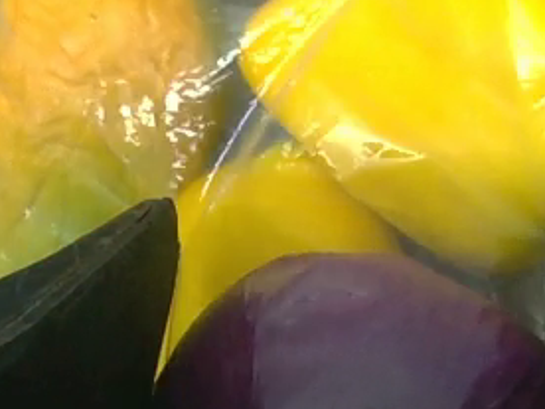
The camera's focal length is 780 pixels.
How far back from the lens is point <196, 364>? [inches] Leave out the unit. 5
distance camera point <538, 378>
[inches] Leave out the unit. 4
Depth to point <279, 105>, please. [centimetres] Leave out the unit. 16
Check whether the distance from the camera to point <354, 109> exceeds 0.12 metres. Yes.
